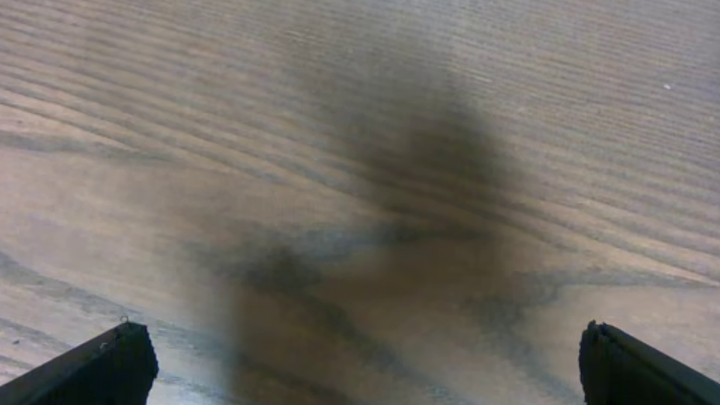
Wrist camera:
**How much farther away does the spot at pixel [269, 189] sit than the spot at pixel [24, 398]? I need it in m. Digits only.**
0.141

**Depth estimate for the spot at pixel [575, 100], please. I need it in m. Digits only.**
0.225

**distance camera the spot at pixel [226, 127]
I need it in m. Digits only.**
0.213

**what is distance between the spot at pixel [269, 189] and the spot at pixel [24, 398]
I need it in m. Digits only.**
0.145

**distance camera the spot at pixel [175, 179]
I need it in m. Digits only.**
0.204

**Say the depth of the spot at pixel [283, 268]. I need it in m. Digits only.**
0.195

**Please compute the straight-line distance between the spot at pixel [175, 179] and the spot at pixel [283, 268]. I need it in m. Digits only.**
0.064

